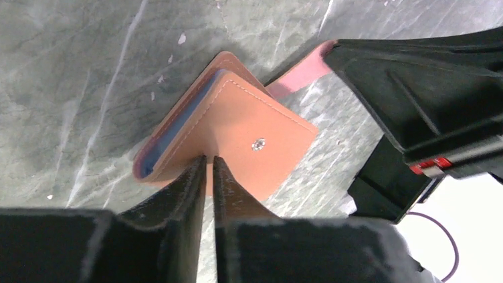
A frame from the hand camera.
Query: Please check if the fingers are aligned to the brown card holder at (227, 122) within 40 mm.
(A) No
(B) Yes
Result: (B) Yes
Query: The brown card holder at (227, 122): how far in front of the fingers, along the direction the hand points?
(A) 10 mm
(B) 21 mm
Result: (A) 10 mm
